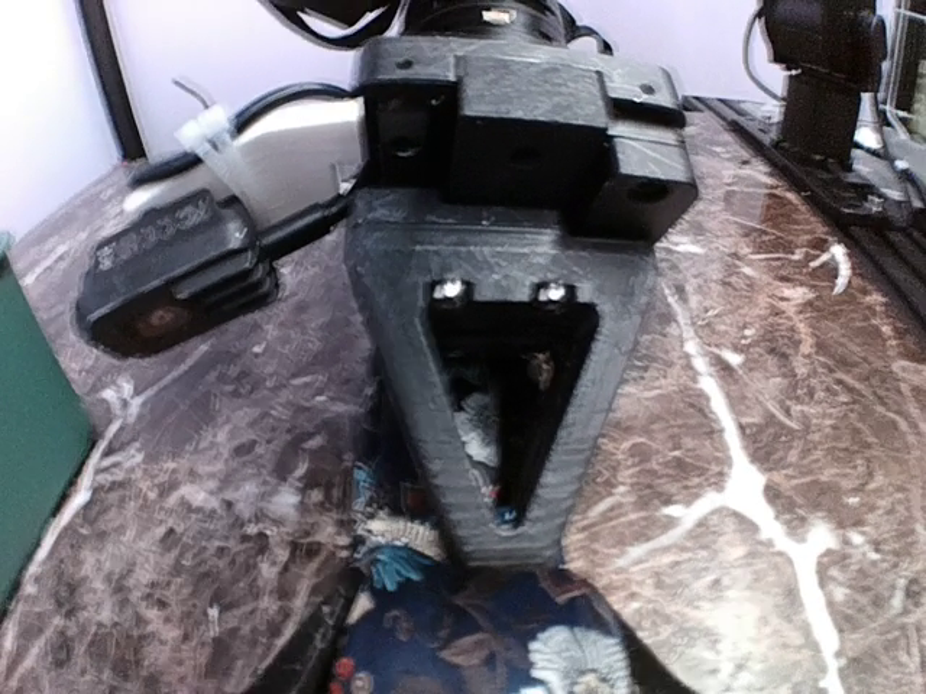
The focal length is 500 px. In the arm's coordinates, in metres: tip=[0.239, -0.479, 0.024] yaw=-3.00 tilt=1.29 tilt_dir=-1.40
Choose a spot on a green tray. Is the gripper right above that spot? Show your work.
Green tray: pixel (47, 434)
Where the gripper would land: (468, 633)
Gap right in the image ≈ -0.141 m
Gap up in the image ≈ 0.044 m
Image right, in the arm's axes = (cos(yaw), sin(yaw)) = (cos(-3.00), sin(-3.00)) = (-0.990, -0.141)
Image up, in the arm's axes = (-sin(yaw), cos(yaw)) = (0.141, -0.990)
Move = gap right × image right + gap up × image up = -0.141 × (-0.990, -0.141) + 0.044 × (0.141, -0.990) = (0.146, -0.024) m
Target = tip + move = (0.239, -0.479) + (0.146, -0.024) = (0.385, -0.503) m
Length of the move = √(0.146² + (-0.024)²) = 0.148 m
Lined up (within 0.02 m)? 0.148 ≥ 0.02, so no
